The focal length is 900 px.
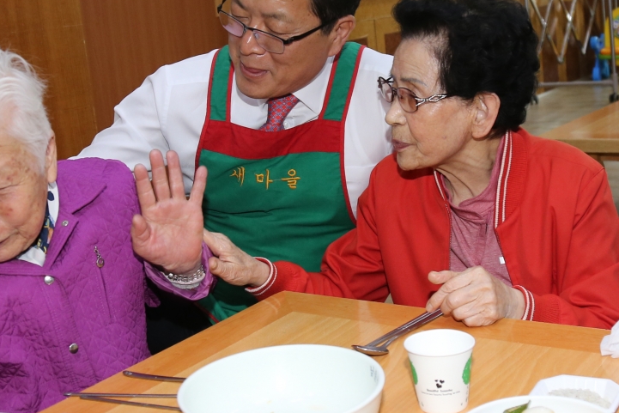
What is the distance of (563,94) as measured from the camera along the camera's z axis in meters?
8.05

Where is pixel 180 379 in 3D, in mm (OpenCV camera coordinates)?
(-176, 235, 1263)

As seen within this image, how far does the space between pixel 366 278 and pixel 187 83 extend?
639 mm

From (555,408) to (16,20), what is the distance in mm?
3084

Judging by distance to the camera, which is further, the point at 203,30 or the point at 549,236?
the point at 203,30

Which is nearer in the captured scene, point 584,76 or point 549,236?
point 549,236

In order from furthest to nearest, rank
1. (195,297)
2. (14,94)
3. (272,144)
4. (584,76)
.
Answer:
(584,76) > (272,144) > (195,297) > (14,94)

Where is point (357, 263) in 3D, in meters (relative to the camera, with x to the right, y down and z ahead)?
(0.10, 0.11, 1.84)

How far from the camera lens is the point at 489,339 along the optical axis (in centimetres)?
129

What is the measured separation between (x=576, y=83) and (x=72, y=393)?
23.1ft

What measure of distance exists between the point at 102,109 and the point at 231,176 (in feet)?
7.58

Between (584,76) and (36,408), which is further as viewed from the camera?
(584,76)

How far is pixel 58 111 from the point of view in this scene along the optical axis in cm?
378

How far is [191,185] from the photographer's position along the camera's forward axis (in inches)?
86.7

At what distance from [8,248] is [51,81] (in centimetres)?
246

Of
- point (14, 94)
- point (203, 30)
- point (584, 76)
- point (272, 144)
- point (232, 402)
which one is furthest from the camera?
point (584, 76)

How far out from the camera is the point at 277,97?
205cm

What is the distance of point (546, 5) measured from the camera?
8163 mm

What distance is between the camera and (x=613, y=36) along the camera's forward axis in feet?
26.1

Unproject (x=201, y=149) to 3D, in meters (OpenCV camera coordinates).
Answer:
(-0.25, -0.13, 2.08)

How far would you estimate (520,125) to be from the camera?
175 cm

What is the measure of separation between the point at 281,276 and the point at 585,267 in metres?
0.55

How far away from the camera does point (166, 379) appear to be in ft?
4.15
